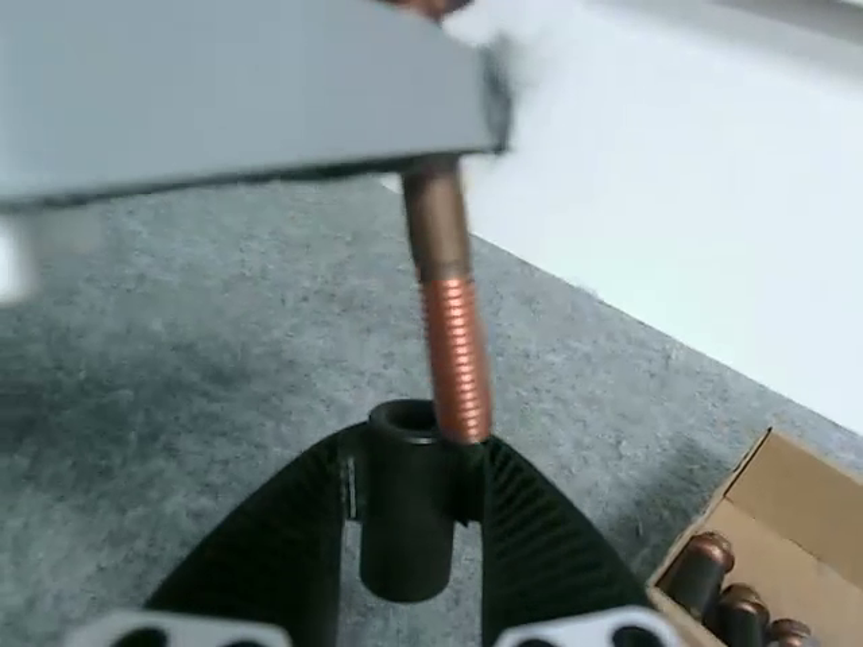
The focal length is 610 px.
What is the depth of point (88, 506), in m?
0.23
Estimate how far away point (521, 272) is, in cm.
49.7
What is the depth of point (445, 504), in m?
0.12
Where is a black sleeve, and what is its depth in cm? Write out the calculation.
Location: (403, 498)
Edge pixels: (406, 399), (423, 602)
Span in pixels = sqrt((423 - 406)^2 + (602 - 399)^2) = 204 px
True span ≈ 4.1 cm
Distance from the camera = focal length * true span / span in pixels = 610 * 4.1 / 204 = 12.3 cm
